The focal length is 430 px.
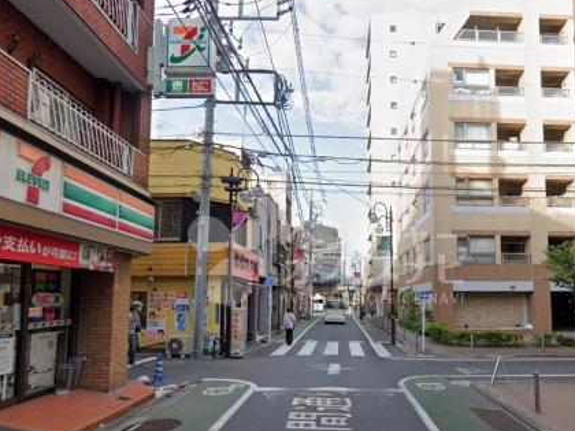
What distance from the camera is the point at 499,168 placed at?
24.8 m

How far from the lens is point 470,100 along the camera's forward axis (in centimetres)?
2587

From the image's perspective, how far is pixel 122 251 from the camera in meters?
9.56

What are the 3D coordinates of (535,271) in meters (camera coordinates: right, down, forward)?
(14.25, 3.22, 23.16)

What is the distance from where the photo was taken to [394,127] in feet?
207

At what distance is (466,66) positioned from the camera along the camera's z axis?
1043 inches

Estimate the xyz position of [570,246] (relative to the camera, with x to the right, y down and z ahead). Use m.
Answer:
(14.10, 1.57, 20.12)

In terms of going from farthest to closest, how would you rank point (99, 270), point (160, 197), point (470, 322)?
1. point (470, 322)
2. point (160, 197)
3. point (99, 270)

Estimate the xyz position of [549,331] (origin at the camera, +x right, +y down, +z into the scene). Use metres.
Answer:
(14.69, 6.50, 22.21)

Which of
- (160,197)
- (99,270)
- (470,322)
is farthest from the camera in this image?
(470,322)

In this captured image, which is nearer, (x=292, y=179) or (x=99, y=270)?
(x=99, y=270)

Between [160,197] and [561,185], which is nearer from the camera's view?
[160,197]

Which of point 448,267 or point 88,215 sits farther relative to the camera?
point 448,267

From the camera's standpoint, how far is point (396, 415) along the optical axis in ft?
25.2

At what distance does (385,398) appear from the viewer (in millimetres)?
9063

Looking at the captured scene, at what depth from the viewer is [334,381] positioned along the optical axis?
11.2 m

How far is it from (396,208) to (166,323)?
35.2 metres

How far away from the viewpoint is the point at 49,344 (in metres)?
8.72

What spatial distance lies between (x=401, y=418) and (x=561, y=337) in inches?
669

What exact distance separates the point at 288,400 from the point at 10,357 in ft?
16.8

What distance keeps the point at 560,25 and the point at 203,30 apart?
25.6 m

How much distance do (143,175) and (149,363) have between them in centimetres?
704

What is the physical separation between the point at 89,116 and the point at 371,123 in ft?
195
